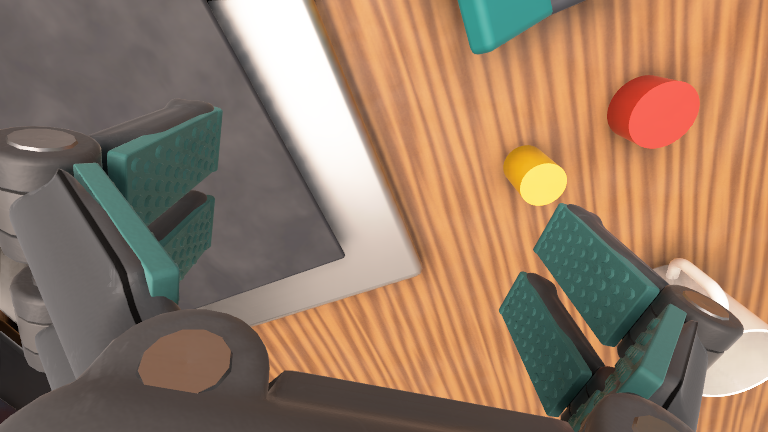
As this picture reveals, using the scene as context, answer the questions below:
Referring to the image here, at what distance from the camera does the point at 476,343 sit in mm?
480

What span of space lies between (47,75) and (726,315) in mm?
396

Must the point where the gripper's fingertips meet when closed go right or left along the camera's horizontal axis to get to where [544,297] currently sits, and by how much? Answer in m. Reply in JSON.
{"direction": "right", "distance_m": 0.056}

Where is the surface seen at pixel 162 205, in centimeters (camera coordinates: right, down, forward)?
(-5.3, -0.2, 8.7)

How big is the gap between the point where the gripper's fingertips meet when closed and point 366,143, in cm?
21.2

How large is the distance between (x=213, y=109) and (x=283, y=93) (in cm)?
21.4

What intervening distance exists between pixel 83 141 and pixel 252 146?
0.787ft

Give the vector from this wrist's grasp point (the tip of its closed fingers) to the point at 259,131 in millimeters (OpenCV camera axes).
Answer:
(-98, -70, 163)

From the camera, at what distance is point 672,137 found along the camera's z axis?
0.32 metres

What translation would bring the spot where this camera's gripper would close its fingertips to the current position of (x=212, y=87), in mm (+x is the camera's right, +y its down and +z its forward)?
(-128, -99, 147)

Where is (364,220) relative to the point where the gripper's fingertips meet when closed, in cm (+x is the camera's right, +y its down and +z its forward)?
(-1.8, 0.2, 23.5)

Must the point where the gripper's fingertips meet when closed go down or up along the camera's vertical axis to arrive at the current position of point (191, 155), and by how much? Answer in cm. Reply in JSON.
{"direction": "up", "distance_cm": 1.9}

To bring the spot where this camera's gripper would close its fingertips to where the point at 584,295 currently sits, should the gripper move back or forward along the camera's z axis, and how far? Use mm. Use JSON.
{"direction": "back", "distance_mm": 24}

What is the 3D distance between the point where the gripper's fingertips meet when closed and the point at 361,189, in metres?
0.22

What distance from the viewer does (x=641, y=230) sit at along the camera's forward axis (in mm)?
400

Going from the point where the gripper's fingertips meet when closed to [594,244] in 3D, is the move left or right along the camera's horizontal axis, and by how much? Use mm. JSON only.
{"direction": "right", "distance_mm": 62}

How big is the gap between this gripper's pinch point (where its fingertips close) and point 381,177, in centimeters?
22.0

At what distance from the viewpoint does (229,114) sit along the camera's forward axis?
0.29 metres

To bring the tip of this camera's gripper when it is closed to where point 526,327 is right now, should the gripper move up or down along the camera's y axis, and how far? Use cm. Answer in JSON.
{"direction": "down", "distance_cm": 3.6}

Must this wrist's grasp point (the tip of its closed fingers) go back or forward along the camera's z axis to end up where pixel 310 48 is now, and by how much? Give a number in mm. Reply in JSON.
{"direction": "forward", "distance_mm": 160}
